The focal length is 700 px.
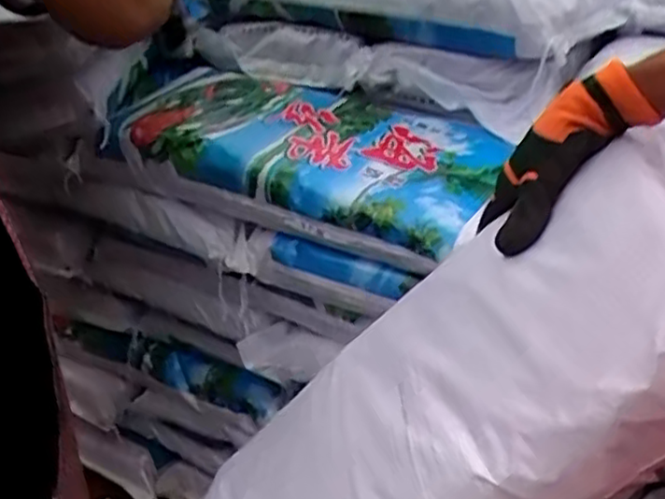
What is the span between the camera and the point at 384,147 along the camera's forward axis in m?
0.800

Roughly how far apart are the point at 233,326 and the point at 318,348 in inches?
4.76

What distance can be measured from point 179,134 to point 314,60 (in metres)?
0.231

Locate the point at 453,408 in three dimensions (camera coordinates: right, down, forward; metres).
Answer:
(0.081, 0.107, 0.471)

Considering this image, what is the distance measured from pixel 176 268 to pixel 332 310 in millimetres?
240

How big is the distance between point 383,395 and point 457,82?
473 mm

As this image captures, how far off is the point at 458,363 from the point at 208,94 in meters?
0.577

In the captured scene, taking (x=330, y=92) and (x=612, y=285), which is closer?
(x=612, y=285)

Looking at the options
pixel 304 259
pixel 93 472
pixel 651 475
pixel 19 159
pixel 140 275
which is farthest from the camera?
pixel 93 472

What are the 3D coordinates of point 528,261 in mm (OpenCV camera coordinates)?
(140, 8, 501)

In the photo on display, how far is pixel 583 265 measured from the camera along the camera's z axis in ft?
1.503

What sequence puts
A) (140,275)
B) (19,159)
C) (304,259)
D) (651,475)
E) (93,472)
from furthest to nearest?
(93,472) → (140,275) → (19,159) → (304,259) → (651,475)

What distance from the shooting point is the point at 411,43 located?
34.33 inches

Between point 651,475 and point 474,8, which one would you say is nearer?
point 651,475

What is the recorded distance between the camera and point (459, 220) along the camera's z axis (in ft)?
2.242

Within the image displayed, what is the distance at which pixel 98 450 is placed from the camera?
3.856 ft

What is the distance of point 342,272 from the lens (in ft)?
2.491

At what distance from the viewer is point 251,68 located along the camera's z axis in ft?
3.283

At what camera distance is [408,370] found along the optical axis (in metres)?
0.528

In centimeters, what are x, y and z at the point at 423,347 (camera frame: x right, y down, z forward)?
(6.9, 7.4, 53.1)

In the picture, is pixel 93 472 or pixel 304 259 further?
pixel 93 472

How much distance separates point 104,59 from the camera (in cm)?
79.8

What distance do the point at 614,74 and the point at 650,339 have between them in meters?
0.214
